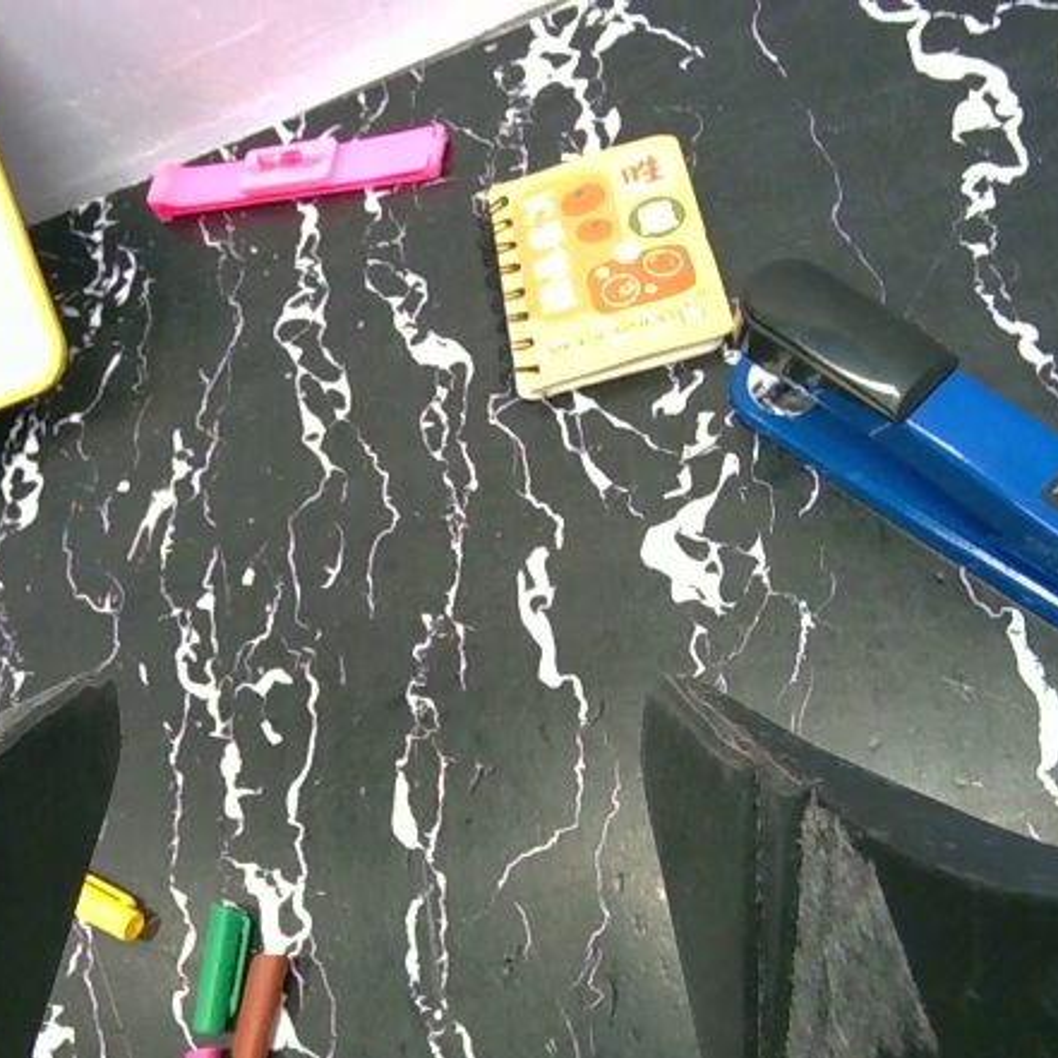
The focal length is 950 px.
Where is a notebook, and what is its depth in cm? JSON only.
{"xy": [605, 262], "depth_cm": 36.5}
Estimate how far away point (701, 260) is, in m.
0.352
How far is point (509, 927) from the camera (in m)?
0.299
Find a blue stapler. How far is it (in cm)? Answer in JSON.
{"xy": [850, 389], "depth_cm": 26.7}
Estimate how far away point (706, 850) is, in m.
0.117
